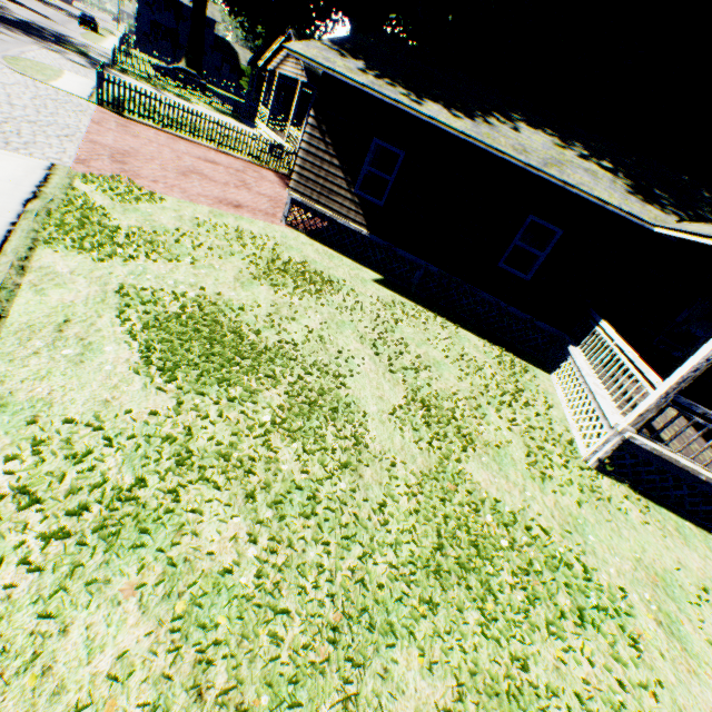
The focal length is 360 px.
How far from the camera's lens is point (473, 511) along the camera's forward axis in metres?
5.02

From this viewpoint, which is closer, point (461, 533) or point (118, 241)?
point (461, 533)

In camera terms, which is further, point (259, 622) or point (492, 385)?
point (492, 385)

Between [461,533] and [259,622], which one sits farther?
[461,533]

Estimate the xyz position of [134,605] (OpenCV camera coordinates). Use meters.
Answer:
(-1.73, 1.94, 2.77)

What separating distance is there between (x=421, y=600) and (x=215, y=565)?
2.10 m

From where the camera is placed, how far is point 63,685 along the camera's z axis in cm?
231

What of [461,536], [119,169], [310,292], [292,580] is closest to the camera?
[292,580]

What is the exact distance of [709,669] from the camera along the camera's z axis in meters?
4.45

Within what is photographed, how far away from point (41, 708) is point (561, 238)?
12.3 meters

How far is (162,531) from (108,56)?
45350 millimetres

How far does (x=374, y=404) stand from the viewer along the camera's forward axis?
6109 mm

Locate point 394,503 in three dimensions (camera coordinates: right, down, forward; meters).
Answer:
(0.49, 1.87, 4.51)

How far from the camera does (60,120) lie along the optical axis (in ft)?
38.1

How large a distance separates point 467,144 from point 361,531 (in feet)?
33.4

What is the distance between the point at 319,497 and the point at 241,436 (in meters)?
1.23

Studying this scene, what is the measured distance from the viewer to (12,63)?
14953mm

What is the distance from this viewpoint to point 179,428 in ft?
13.8

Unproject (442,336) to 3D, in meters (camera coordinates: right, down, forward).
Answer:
(2.38, -0.54, 9.84)

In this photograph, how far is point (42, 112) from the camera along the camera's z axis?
37.7ft

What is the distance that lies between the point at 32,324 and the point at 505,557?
6738mm

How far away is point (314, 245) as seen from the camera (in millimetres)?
11844

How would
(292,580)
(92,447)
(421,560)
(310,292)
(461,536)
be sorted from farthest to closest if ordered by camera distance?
1. (310,292)
2. (461,536)
3. (421,560)
4. (92,447)
5. (292,580)
